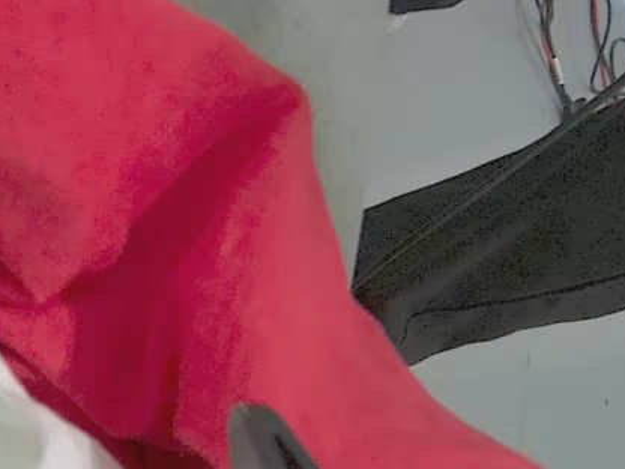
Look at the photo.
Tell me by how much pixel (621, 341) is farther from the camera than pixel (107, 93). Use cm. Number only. 154.0
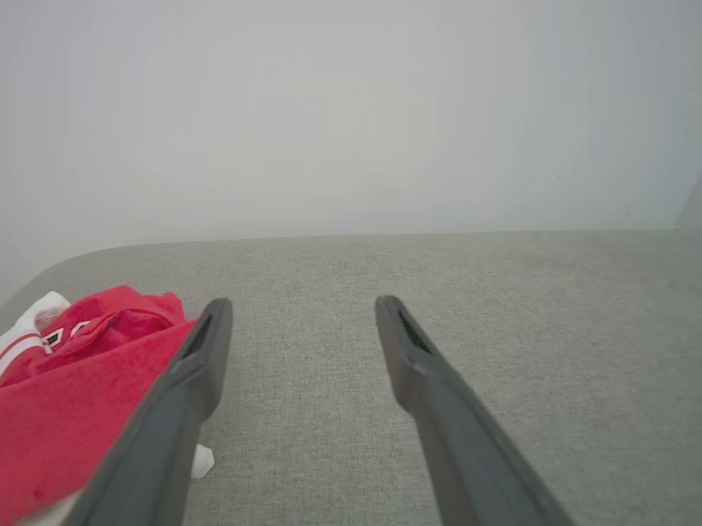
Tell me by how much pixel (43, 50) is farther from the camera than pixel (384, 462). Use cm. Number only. 23.4
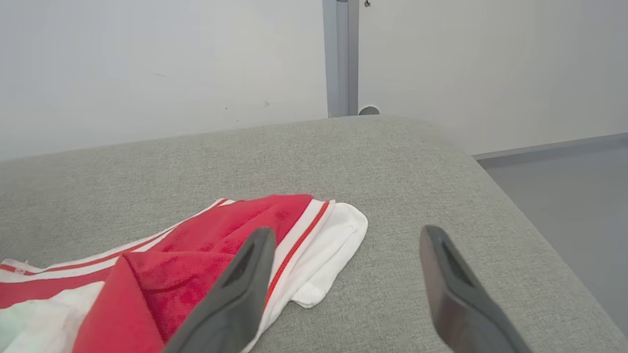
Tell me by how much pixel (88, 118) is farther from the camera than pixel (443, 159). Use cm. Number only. 18.3
